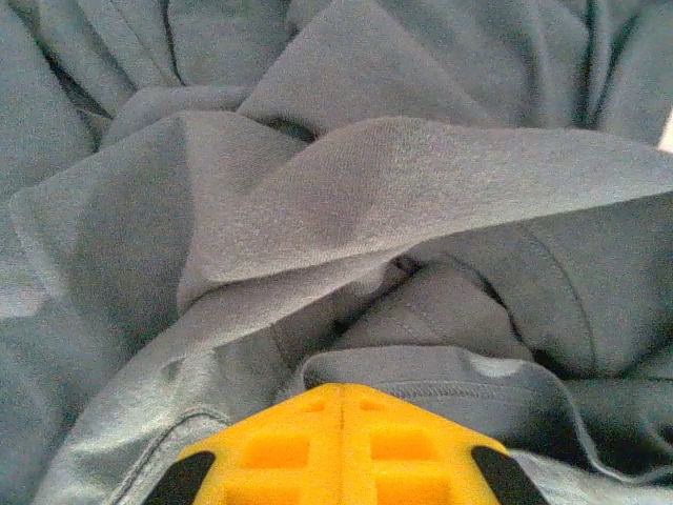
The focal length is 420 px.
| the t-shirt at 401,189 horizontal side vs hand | right |
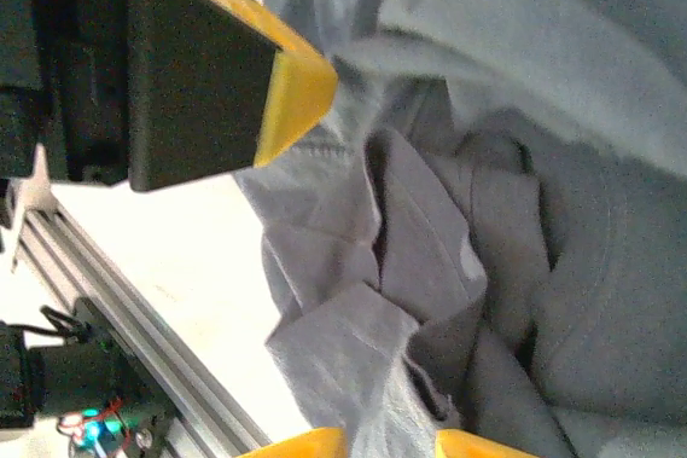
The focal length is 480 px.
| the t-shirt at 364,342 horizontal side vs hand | left |
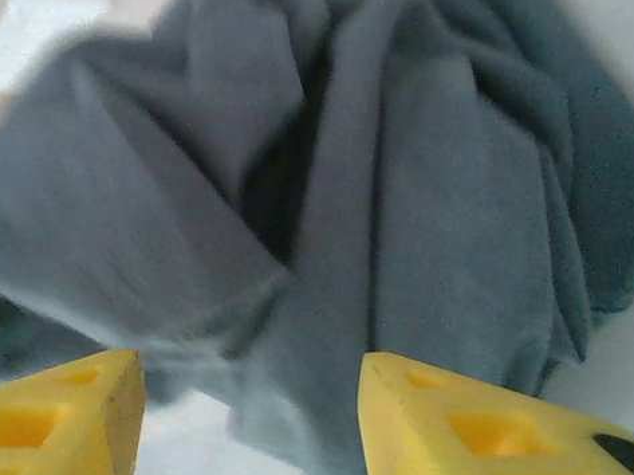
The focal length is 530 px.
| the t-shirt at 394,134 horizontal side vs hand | right |
